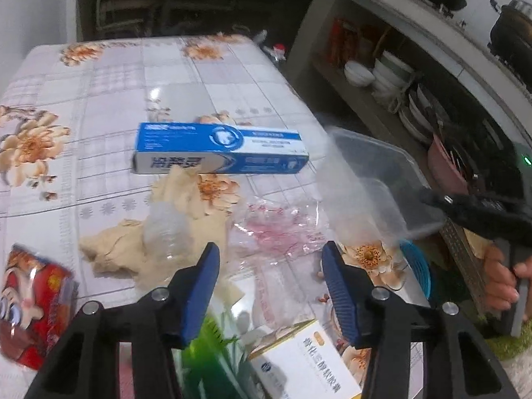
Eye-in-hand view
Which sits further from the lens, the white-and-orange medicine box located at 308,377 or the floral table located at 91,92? The floral table
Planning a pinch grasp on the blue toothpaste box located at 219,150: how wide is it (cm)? Approx. 5.8 centimetres
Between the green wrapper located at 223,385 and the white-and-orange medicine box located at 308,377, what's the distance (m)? Approx. 0.077 metres
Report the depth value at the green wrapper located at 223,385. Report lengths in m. Approx. 0.110 metres
